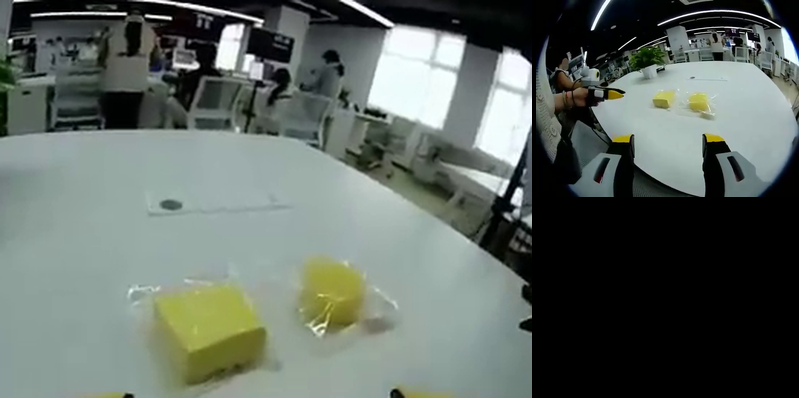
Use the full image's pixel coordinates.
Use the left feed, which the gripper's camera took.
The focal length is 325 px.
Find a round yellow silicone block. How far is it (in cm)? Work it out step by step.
Pixel: (333, 292)
Endpoints: (300, 294), (363, 302)
Size in pixels = sqrt((363 - 300)^2 + (302 - 294)^2) = 64 px
Physical size: about 7.6 cm
Depth = focal length * physical size / size in pixels = 325 * 7.6 / 64 = 38.6 cm
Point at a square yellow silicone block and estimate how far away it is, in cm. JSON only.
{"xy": [208, 330], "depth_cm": 27.1}
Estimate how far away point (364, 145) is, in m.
4.58
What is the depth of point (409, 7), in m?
3.43
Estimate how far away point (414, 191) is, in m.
4.03
